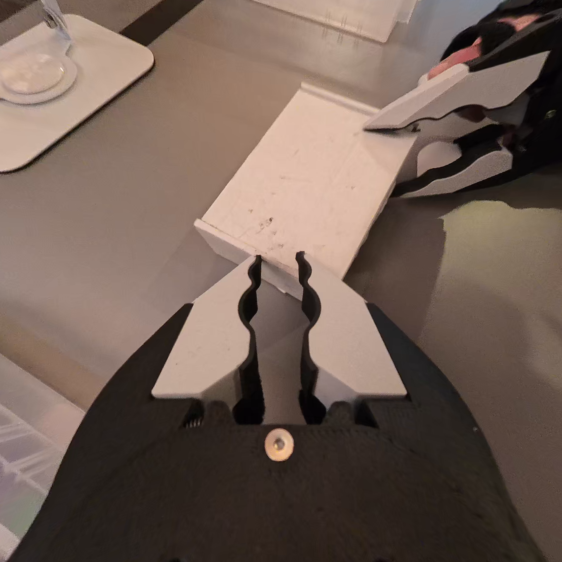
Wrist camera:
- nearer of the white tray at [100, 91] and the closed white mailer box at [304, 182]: The closed white mailer box
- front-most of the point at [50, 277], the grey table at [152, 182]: The point at [50, 277]
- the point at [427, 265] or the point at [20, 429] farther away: The point at [427, 265]
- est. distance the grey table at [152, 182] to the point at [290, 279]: 0.183m
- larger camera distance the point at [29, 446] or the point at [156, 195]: The point at [156, 195]
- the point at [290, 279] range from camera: 0.159m
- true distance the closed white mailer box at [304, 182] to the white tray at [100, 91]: 0.280m
